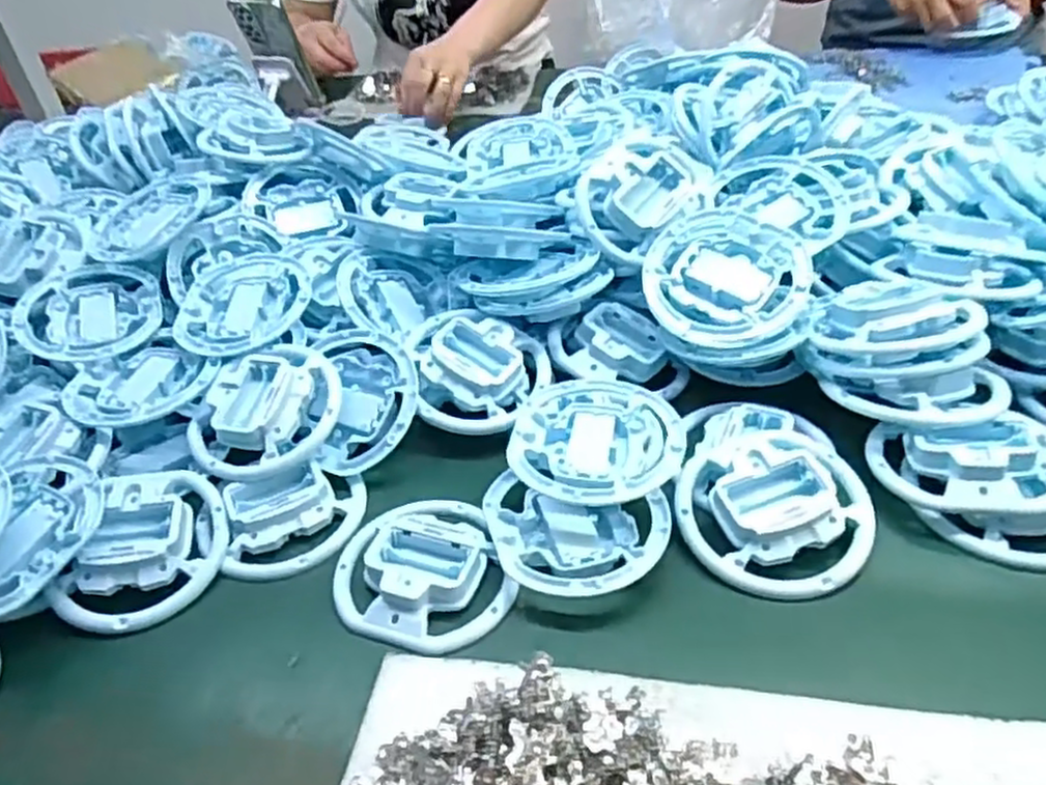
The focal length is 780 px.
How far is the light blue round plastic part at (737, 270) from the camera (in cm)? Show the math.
Edges: (640, 279), (814, 279)
Physical span ~ 12.1 cm
Span in pixels = 814 - 640 = 174 px
Depth = focal length * physical span / span in pixels = 780 * 12.1 / 174 = 54.2 cm
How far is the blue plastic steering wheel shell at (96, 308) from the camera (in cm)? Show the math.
Edges: (11, 329), (162, 296)
Physical span ~ 11.7 cm
Span in pixels = sqrt((162 - 11)**2 + (329 - 296)**2) = 155 px
Depth = focal length * physical span / span in pixels = 780 * 11.7 / 155 = 58.9 cm
